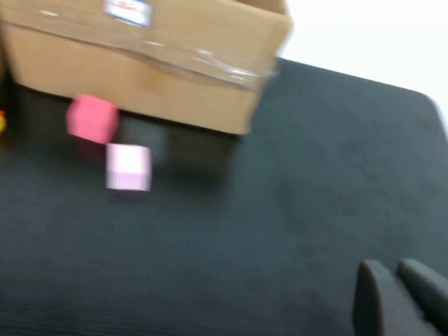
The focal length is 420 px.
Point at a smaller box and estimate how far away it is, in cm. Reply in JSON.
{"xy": [128, 171], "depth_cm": 45.7}
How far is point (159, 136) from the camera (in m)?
0.544
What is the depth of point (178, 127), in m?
0.562
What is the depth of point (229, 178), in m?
0.535
